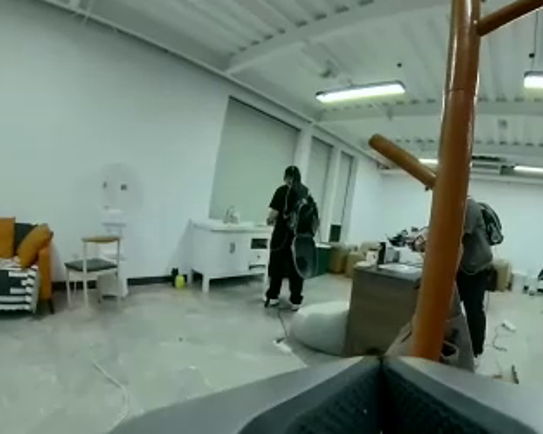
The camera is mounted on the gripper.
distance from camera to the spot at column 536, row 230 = 144 in
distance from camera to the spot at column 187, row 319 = 126 in
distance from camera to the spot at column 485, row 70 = 95 in
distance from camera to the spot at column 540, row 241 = 141 in
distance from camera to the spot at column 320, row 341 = 91 in
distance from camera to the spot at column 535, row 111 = 98 in
